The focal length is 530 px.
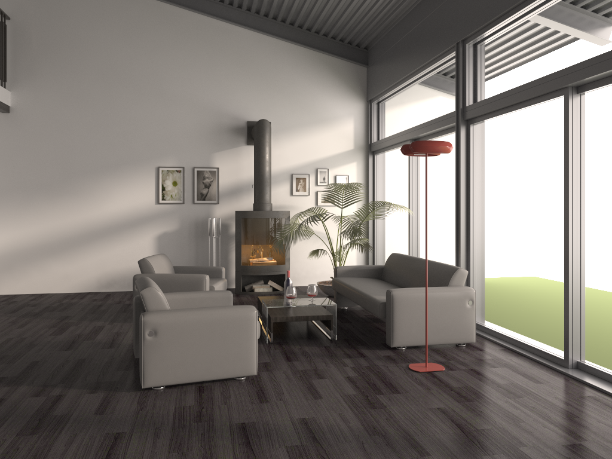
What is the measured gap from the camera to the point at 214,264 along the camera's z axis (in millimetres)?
8049

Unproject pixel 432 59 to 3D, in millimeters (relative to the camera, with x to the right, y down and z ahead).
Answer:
(1527, -1806, 6397)

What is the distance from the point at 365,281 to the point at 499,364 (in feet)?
6.91

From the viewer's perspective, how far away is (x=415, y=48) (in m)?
6.86

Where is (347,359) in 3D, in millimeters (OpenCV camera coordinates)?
(349, 1266, 4455)

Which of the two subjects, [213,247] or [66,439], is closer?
[66,439]

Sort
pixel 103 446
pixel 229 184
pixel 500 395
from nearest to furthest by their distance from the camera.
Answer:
pixel 103 446
pixel 500 395
pixel 229 184

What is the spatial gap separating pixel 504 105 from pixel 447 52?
4.66ft

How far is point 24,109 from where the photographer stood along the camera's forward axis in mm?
7875

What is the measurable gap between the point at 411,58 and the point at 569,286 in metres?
3.92

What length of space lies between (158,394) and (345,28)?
6.30 metres

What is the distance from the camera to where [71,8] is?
800 centimetres

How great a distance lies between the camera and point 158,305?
3.81 meters

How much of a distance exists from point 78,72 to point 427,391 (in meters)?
6.95

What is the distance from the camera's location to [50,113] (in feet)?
26.1

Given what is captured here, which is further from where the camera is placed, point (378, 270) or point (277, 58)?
point (277, 58)

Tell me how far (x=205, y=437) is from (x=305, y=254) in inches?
229

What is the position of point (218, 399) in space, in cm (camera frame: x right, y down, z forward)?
(-58, 127, 352)

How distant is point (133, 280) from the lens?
5847 millimetres

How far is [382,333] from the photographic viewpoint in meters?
5.40

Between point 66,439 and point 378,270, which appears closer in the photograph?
point 66,439

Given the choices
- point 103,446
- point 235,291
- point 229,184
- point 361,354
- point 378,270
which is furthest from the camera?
point 229,184

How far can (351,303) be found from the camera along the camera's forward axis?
666cm
